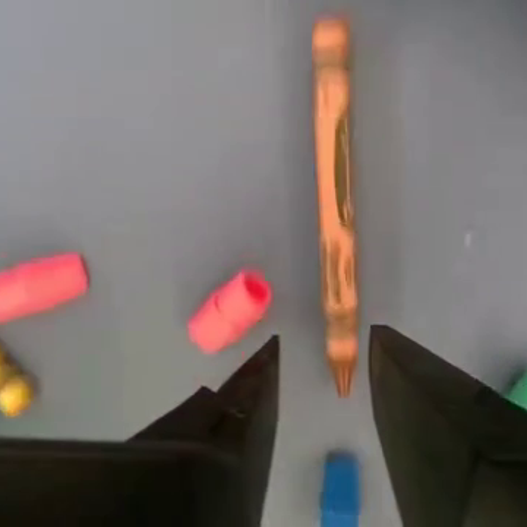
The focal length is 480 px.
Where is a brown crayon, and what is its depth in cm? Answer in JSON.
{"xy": [331, 30], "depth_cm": 10.5}
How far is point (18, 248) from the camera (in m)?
0.13
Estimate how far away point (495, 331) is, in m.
0.12
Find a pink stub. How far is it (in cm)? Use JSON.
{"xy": [233, 308], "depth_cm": 11.4}
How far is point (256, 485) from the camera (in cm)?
6.9
